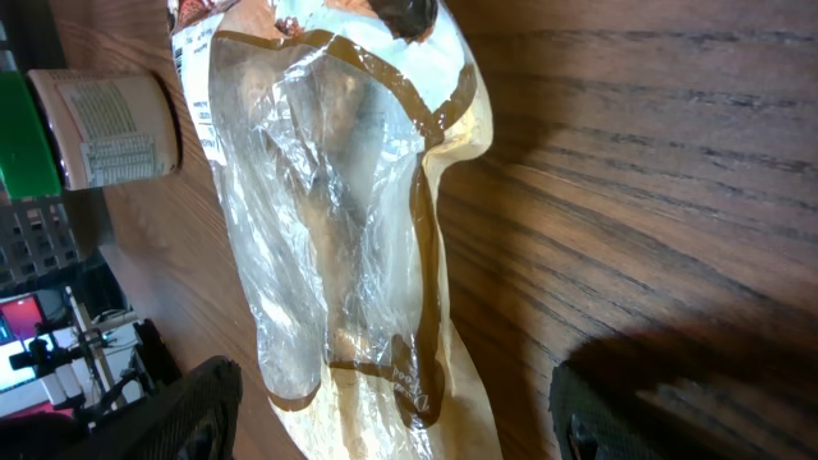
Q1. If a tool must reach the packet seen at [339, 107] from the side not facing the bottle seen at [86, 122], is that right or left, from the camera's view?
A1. Right.

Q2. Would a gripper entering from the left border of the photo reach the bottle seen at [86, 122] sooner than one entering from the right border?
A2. Yes.

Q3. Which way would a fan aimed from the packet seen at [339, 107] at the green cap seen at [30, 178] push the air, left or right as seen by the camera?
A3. Left.

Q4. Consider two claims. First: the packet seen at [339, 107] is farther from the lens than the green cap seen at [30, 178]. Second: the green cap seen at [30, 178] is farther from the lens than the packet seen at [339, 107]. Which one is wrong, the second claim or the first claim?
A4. The first claim.

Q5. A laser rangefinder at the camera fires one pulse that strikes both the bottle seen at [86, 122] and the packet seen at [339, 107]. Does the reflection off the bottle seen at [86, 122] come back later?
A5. Yes.

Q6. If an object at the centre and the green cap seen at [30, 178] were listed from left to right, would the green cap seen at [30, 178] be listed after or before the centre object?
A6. Before.

